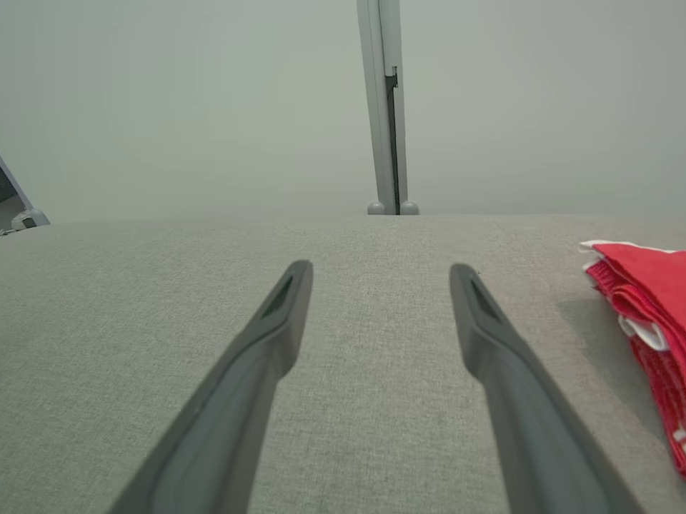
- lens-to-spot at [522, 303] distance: 0.267 meters
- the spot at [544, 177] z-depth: 0.610 meters
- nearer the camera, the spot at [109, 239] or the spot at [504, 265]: The spot at [504, 265]
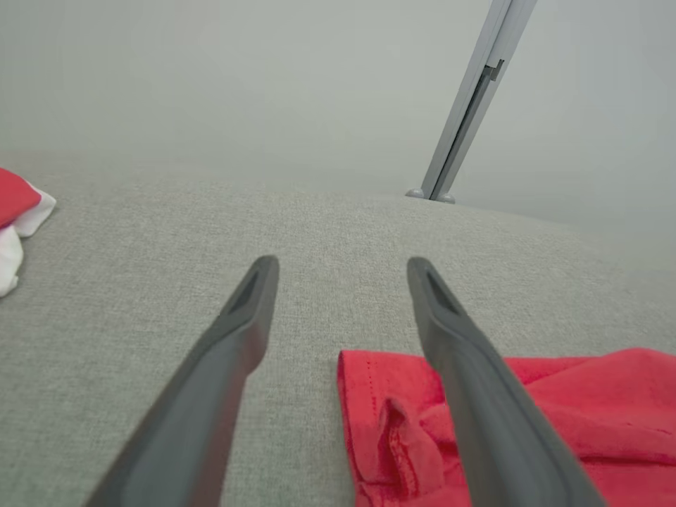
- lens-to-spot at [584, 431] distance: 0.168 meters
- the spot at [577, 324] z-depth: 0.259 meters
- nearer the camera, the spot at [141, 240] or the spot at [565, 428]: The spot at [565, 428]
